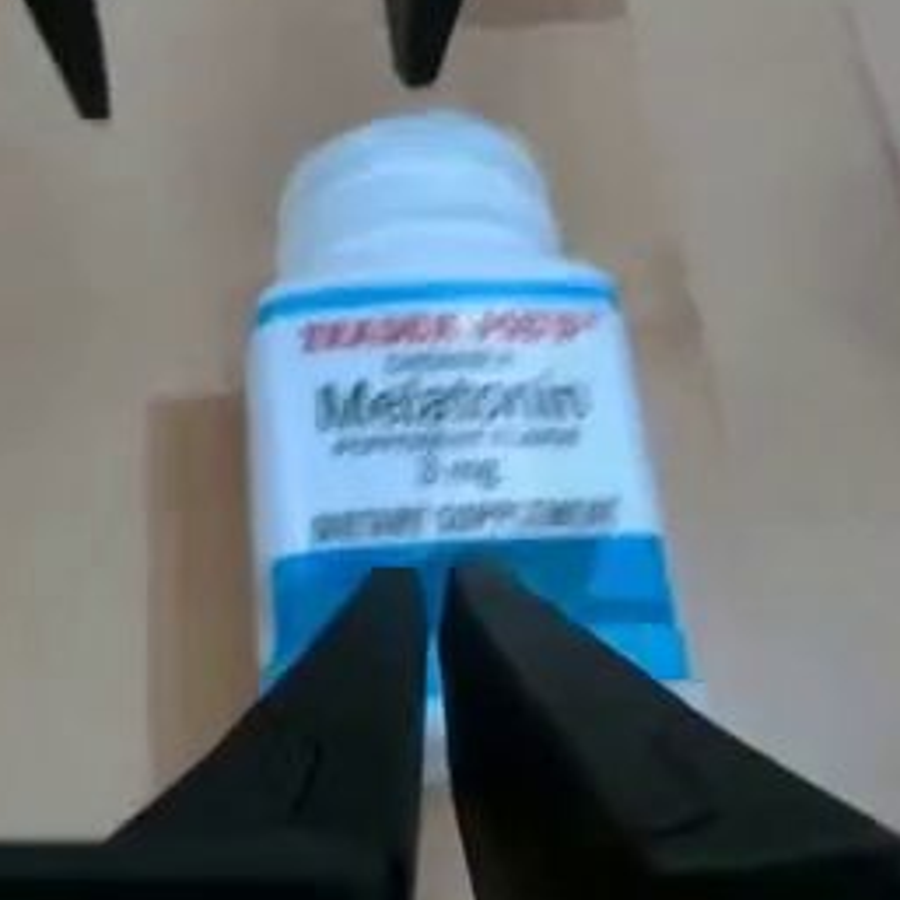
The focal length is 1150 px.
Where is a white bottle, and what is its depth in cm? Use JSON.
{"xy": [442, 411], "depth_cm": 13.6}
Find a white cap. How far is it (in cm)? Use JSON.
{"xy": [428, 183], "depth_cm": 15.1}
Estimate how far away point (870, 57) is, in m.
0.215
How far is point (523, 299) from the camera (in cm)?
14.3
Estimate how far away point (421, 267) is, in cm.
14.4
